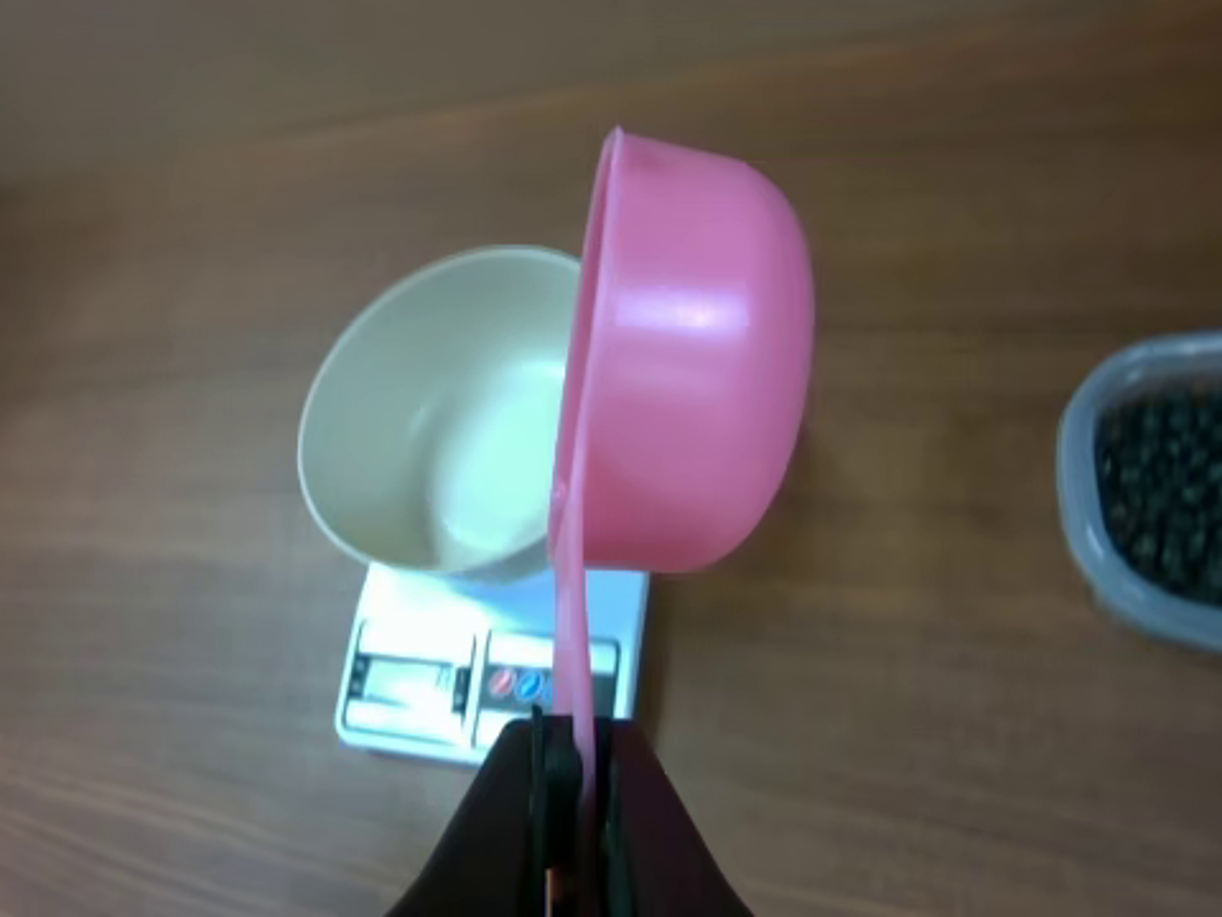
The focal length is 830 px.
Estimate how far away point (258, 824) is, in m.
0.421
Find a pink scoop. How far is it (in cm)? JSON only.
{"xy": [693, 327], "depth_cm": 10.2}
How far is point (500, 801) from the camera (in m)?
0.071
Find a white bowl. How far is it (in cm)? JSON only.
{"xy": [434, 403], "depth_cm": 44.4}
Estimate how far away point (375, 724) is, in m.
0.406
